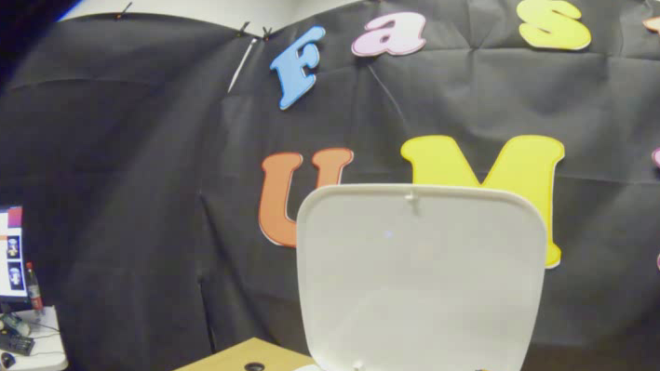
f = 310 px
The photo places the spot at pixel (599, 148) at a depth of 17in.
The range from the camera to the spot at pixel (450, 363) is 7in.
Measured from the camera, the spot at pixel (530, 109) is 21in away.
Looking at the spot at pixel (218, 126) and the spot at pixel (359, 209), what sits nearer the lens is the spot at pixel (359, 209).
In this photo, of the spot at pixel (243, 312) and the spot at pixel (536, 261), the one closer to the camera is the spot at pixel (536, 261).
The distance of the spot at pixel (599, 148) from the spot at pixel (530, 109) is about 7in.
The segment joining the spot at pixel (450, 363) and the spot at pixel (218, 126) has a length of 49in.
